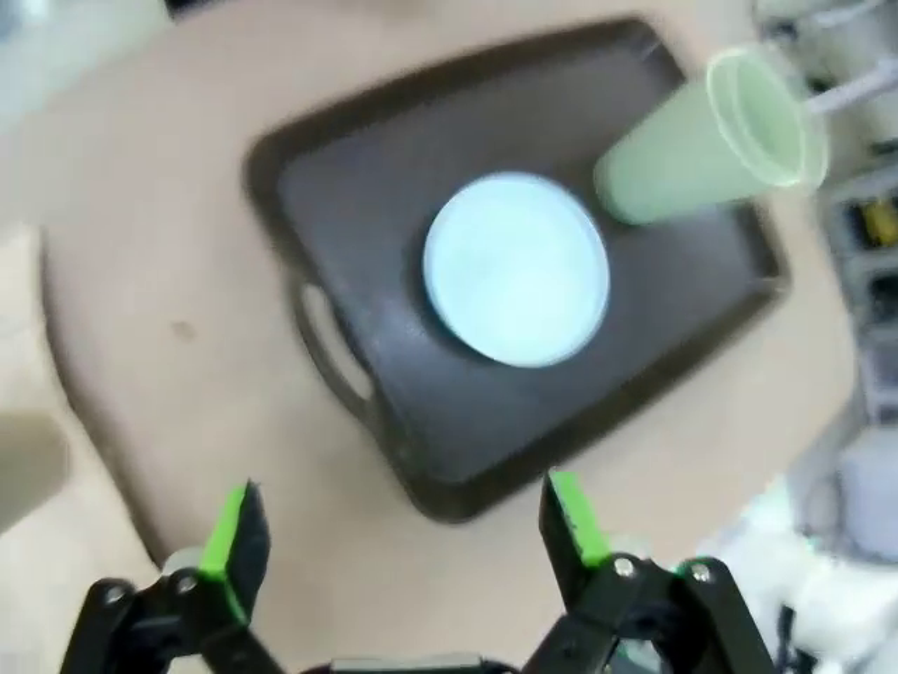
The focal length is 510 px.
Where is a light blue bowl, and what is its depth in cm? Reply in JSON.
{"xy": [515, 260], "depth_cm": 30.4}
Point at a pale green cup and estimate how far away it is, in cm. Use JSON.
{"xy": [734, 134], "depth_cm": 22.6}
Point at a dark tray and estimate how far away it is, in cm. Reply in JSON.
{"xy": [351, 183], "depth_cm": 34.0}
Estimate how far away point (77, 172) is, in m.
0.298
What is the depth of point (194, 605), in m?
0.085
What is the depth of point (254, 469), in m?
0.323
